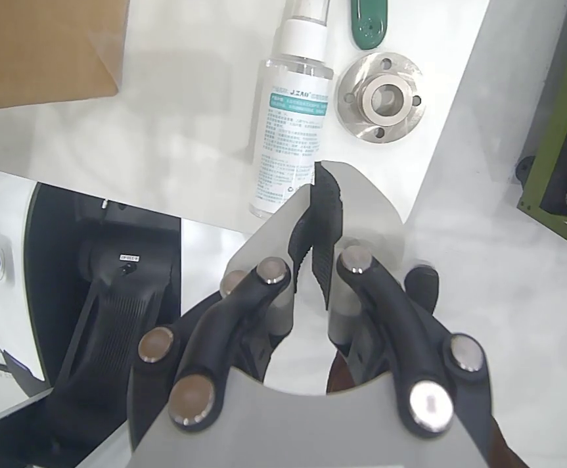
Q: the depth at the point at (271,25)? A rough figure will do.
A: Somewhere near 18 cm.
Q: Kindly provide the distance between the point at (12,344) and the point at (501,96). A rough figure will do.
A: It comes to 125 cm.
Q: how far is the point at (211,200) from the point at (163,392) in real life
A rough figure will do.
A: 18 cm
